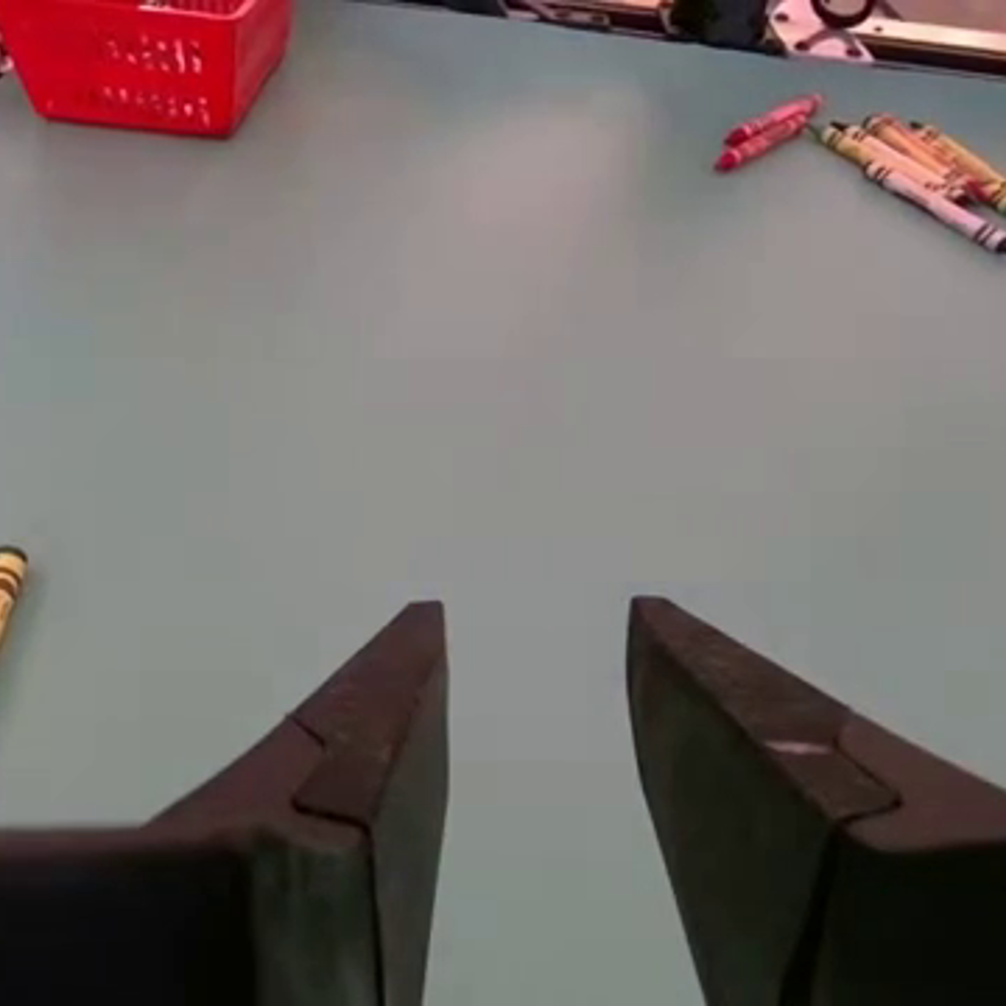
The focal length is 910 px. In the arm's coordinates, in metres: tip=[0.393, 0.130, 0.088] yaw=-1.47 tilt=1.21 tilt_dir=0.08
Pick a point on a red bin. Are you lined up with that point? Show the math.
Red bin: pixel (141, 57)
Spot straight below the gripper: (470, 958)
Offset right in the image ≈ -0.137 m
Offset up in the image ≈ 0.332 m
Image right, in the arm's axes = (cos(yaw), sin(yaw)) = (cos(-1.47), sin(-1.47)) = (0.101, -0.995)
Image up, in the arm's axes = (-sin(yaw), cos(yaw)) = (0.995, 0.101)
Move = offset right × image right + offset up × image up = -0.137 × (0.101, -0.995) + 0.332 × (0.995, 0.101) = (0.317, 0.170) m
Goal = tip + move = (0.393, 0.130) + (0.317, 0.170) = (0.710, 0.300) m
Distance to move = √(0.317² + 0.170²) = 0.360 m
Lined up (within 0.02 m)? 0.360 ≥ 0.02, so no
